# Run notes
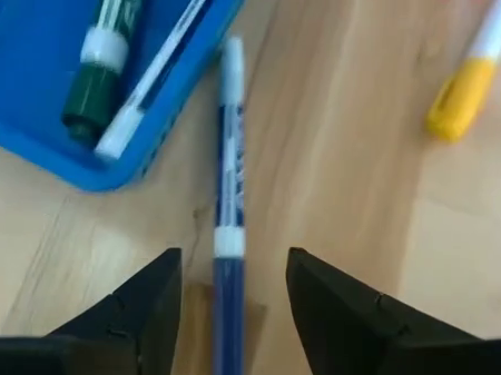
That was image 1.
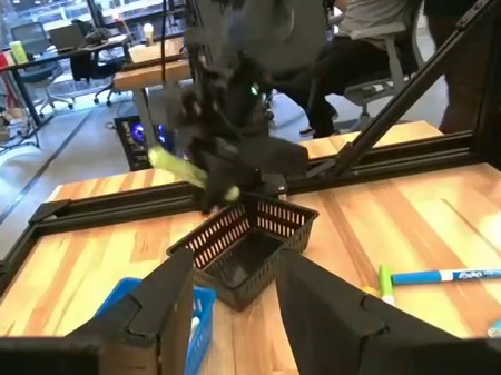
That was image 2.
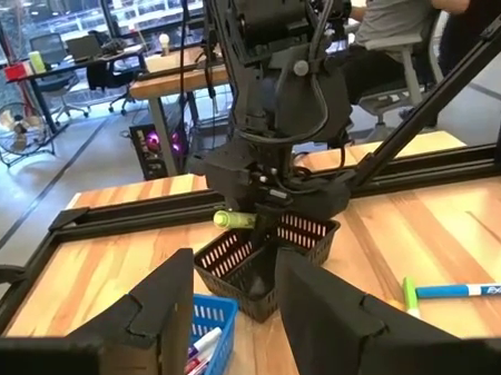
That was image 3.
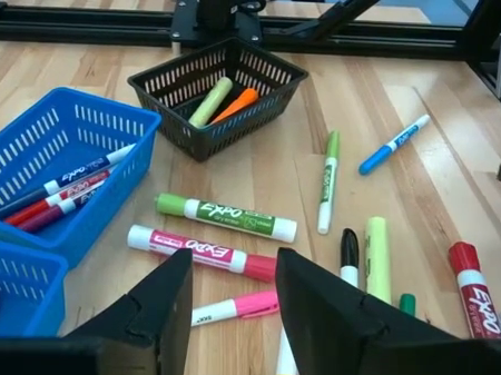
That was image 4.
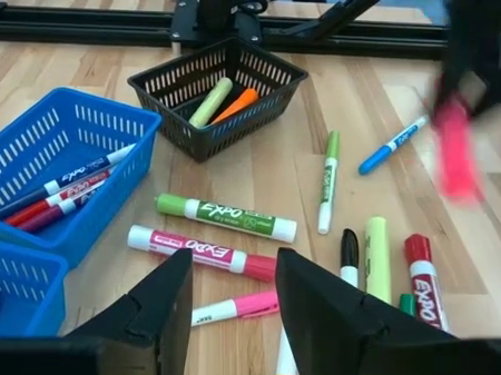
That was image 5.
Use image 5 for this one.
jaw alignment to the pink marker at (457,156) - 138 mm to the right, 10 mm up
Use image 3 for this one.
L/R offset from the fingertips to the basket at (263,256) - 66 mm to the right
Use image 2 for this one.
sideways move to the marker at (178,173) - 37 mm to the left
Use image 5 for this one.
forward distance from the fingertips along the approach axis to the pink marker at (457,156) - 111 mm
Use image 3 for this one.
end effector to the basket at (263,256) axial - 324 mm
